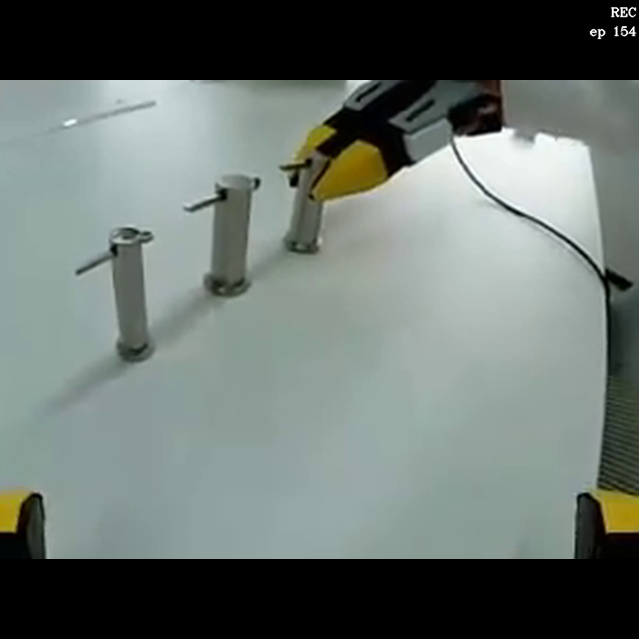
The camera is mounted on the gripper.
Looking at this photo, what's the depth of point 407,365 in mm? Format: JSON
{"estimate_mm": 243}
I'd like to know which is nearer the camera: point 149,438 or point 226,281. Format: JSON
{"estimate": "point 149,438"}
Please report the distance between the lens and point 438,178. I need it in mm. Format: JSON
{"estimate_mm": 491}
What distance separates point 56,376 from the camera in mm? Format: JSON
{"estimate_mm": 191}
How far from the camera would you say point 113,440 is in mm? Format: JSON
{"estimate_mm": 174}
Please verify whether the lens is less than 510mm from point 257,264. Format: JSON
{"estimate": true}
